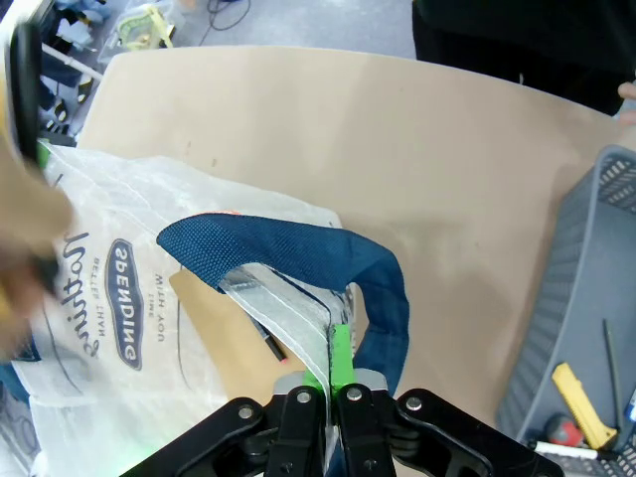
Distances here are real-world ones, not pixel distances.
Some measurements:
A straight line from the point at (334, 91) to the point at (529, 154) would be 22.8 centimeters long.
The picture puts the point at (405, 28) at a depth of 127.4 centimeters.
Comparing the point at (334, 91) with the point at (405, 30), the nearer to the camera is the point at (334, 91).
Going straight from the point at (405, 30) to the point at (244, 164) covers 123.7 centimeters.
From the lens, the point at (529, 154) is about 31.6 centimeters away.
